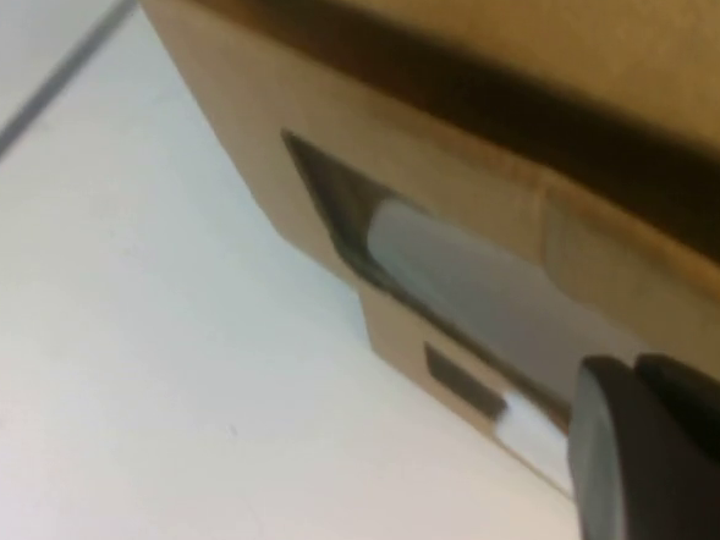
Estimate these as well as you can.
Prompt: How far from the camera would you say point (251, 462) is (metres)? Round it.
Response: It's 0.43 metres away.

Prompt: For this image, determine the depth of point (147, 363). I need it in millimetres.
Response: About 490 millimetres.

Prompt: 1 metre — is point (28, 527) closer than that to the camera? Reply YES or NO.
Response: YES

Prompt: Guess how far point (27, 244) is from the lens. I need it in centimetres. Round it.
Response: 58 centimetres from the camera.

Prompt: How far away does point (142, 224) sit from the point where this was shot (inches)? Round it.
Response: That's 22 inches.

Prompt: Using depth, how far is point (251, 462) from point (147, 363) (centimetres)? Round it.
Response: Straight line: 11 centimetres.

